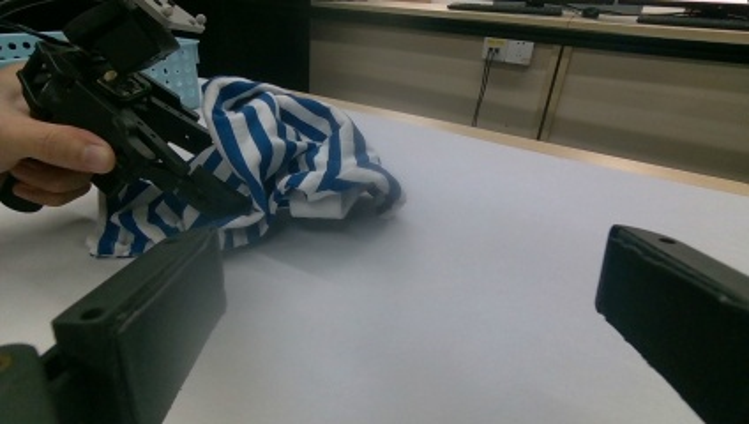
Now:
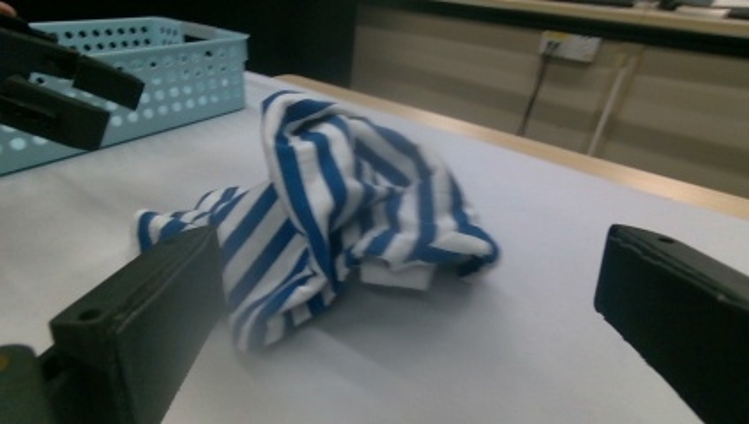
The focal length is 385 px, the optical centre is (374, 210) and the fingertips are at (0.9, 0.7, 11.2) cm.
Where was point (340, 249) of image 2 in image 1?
[272, 191]
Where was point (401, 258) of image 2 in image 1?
[314, 188]
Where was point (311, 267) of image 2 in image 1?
[253, 206]
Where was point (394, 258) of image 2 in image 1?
[308, 188]
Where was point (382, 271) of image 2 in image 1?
[305, 204]
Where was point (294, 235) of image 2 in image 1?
[239, 185]
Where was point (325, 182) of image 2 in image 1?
[254, 141]
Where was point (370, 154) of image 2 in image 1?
[294, 120]
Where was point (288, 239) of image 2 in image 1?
[235, 188]
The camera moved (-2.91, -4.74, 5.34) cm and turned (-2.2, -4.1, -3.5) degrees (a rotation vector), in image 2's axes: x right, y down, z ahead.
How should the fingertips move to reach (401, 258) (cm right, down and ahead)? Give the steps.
Same point in image 1: (314, 188)
Lens distortion: small
Without the rotation = (314, 188) rotated by (2.2, 4.1, 3.5) degrees = (344, 171)
Shift in y = 171 - 258 = -87 px
Pixels from centre = 171 - 210 = -39 px
Depth = (focal length × move down - pixels from centre × move ahead) / shift = (385 × (-4.74) - (-39) × 5.34) / (-87) = (-1824.9 - (-208.26)) / (-87) = -1616.64 / (-87) = 18.6 cm
Right of the camera = (x - centre x) × depth / focal length = (401 - 374) × 18.6 / 385 = 1.3 cm
Down from the camera = (y - centre y) × depth / focal length = (258 - 210) × 18.6 / 385 = 2.3 cm
Offset = (right, down, depth) - fingertips = (1.3, 2.3, 18.6) - (0.9, 0.7, 11.2) = (0.4, 1.6, 7.4) cm
Between the fingers? no
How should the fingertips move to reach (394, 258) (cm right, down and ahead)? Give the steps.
Same point in image 1: (308, 188)
Lens distortion: small
Without the rotation = (308, 188) rotated by (2.2, 4.1, 3.5) degrees = (338, 170)
Shift in y = 170 - 258 = -88 px
Pixels from centre = 170 - 210 = -40 px
Depth = (focal length × move down - pixels from centre × move ahead) / shift = (385 × (-4.74) - (-40) × 5.34) / (-88) = (-1824.9 - (-213.6)) / (-88) = -1611.3 / (-88) = 18.3 cm
Right of the camera = (x - centre x) × depth / focal length = (394 - 374) × 18.3 / 385 = 1.0 cm
Down from the camera = (y - centre y) × depth / focal length = (258 - 210) × 18.3 / 385 = 2.3 cm
Offset = (right, down, depth) - fingertips = (1.0, 2.3, 18.3) - (0.9, 0.7, 11.2) = (0.1, 1.6, 7.1) cm
Between the fingers? no
